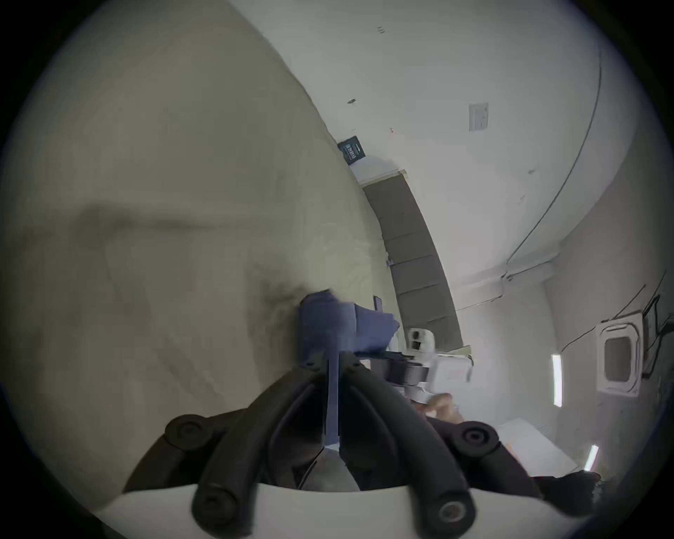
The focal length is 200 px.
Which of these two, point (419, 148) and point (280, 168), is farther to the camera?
point (419, 148)

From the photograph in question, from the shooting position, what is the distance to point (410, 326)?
2.854ft

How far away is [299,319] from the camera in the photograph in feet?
0.679

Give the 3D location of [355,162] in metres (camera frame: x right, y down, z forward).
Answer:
(0.118, -0.710, 1.186)

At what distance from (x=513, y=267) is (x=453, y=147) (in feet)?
15.151

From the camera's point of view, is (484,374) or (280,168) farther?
(484,374)

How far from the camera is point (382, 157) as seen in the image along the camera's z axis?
1.163 metres

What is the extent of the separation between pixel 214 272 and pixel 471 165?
1.814 m

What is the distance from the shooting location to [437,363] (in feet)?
0.914

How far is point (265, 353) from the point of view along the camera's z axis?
152 mm

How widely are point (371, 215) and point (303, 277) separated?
0.861 meters

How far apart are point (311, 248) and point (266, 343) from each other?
0.548 feet

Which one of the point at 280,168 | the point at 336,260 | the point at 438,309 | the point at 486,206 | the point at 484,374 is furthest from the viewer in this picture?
the point at 484,374

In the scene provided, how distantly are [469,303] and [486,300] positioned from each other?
524 millimetres

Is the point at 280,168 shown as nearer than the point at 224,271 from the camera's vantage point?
No

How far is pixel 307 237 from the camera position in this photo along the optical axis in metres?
0.290

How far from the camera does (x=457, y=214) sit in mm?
1847

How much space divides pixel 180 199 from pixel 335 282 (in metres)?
0.277

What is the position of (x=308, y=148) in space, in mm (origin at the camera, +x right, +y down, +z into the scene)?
(-69, -291, 418)

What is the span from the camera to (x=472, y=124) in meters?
0.881

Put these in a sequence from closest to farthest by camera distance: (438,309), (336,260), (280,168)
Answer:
1. (280,168)
2. (336,260)
3. (438,309)

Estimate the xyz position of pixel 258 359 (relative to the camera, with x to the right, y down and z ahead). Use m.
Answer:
(-0.063, 0.072, 0.143)

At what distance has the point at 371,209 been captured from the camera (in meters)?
1.127
